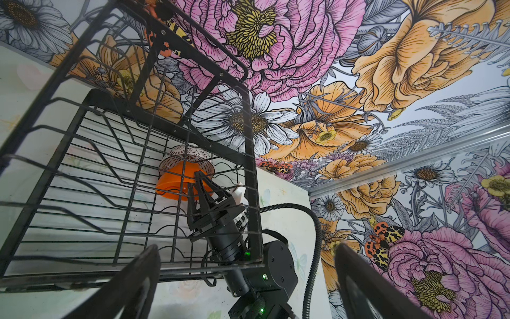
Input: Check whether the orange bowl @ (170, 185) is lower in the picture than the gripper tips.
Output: No.
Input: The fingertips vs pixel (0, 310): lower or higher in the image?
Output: Higher.
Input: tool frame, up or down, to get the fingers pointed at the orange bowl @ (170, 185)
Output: Down.
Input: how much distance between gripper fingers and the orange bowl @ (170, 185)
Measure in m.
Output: ~0.302 m.
